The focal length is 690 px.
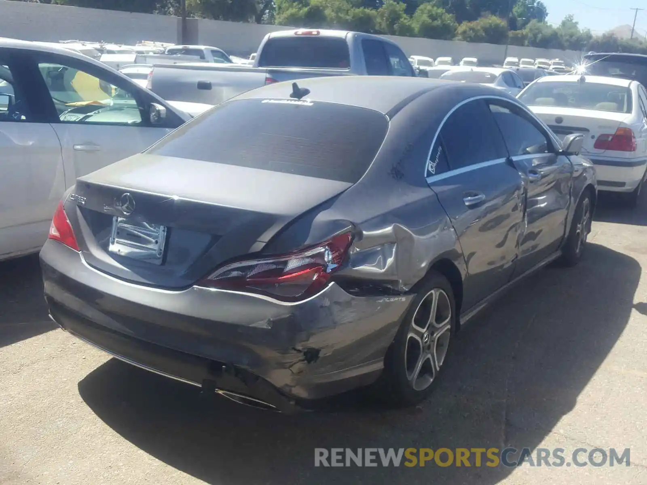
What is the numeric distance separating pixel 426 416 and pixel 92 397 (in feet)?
5.75

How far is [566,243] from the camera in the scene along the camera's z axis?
232 inches

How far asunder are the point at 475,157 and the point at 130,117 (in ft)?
9.72

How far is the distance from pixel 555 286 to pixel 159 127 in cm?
354

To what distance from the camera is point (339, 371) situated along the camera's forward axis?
9.98ft

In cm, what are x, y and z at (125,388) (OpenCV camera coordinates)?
(-107, 79, 374)

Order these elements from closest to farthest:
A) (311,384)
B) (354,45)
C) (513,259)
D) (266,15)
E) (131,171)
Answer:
(311,384) < (131,171) < (513,259) < (354,45) < (266,15)

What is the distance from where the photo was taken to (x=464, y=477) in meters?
3.13

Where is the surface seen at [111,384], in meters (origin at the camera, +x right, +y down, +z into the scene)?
(-1.16, 0.77, 3.77)

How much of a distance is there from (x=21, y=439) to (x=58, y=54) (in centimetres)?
311

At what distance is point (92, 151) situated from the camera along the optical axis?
17.2 ft

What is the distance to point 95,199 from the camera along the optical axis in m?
3.34

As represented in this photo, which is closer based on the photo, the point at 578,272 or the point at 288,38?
the point at 578,272

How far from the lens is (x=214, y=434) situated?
337 cm

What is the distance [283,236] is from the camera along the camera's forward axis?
2.89 metres

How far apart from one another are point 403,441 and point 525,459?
0.58 m

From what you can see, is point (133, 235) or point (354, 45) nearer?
point (133, 235)

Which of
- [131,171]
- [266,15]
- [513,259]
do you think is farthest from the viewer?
[266,15]

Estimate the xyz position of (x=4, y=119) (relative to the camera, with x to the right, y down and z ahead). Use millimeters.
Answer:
(-2222, -855, 4832)

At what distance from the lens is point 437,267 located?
12.1ft

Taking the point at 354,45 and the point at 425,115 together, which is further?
the point at 354,45

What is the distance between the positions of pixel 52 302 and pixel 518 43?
69.3 metres

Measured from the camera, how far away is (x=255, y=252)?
2.88 m
